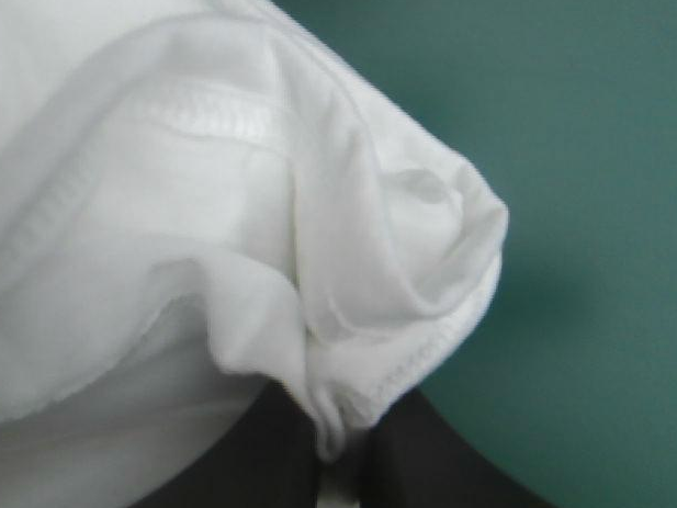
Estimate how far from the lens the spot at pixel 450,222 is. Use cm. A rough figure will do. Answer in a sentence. From the lens, the spot at pixel 450,222 is about 12 centimetres away.
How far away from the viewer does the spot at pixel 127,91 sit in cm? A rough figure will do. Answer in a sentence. Seen from the camera, the spot at pixel 127,91 lies at a depth of 12 centimetres.
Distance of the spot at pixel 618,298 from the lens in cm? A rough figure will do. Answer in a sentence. The depth of the spot at pixel 618,298 is 13 centimetres.
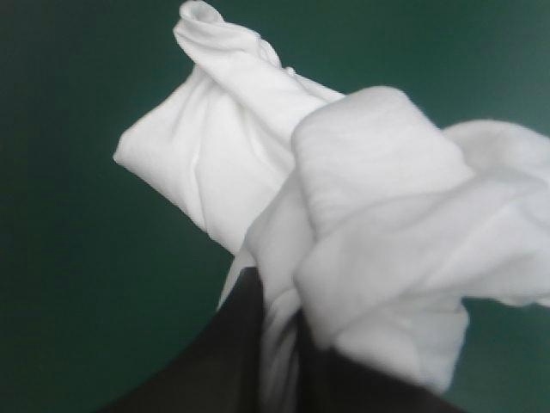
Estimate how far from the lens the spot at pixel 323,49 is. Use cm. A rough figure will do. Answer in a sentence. From the lens, the spot at pixel 323,49 is about 30 centimetres away.
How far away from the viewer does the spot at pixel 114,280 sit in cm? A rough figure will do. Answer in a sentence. Seen from the camera, the spot at pixel 114,280 lies at a depth of 35 centimetres.
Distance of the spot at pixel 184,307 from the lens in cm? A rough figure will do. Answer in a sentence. The depth of the spot at pixel 184,307 is 32 centimetres.
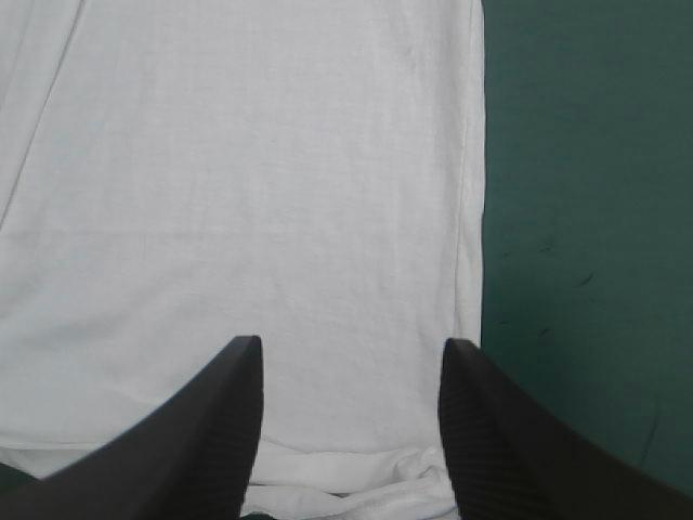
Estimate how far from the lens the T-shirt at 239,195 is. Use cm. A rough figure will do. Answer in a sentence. From the lens, the T-shirt at 239,195 is about 32 centimetres away.
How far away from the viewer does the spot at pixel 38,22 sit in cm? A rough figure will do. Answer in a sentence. Seen from the camera, the spot at pixel 38,22 lies at a depth of 38 centimetres.
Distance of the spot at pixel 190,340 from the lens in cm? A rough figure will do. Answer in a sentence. The depth of the spot at pixel 190,340 is 31 centimetres.
